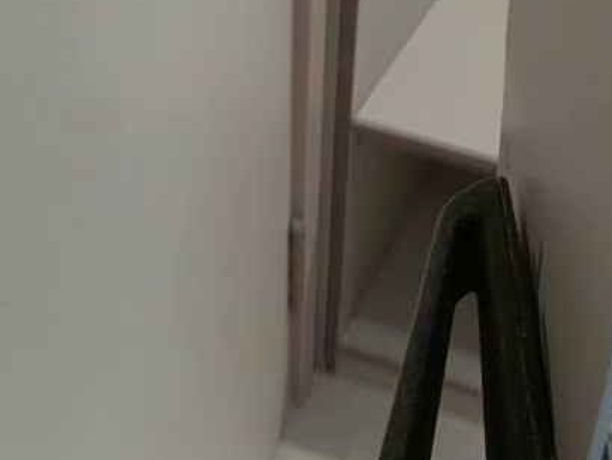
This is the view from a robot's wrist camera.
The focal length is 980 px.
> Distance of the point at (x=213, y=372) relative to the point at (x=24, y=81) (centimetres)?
42.8 cm
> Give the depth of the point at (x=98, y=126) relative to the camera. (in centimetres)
57.1 cm
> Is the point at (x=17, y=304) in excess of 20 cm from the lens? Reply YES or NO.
YES
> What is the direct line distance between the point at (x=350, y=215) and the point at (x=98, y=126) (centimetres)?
50.8 cm
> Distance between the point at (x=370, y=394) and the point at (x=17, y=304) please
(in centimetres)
71.8 cm
